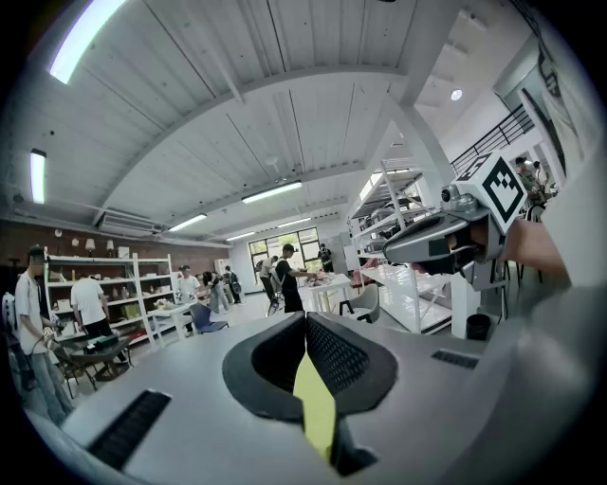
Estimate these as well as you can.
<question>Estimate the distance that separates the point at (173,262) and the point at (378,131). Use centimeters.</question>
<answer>563.5 centimeters</answer>
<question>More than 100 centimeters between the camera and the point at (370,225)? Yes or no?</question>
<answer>Yes</answer>
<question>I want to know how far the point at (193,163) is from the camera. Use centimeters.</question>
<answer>161.6 centimeters</answer>
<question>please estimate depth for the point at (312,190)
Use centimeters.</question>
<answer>351.1 centimeters</answer>
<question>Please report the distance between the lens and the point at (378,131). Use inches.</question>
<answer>65.7 inches</answer>
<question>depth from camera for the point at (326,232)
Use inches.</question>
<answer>193.4 inches</answer>
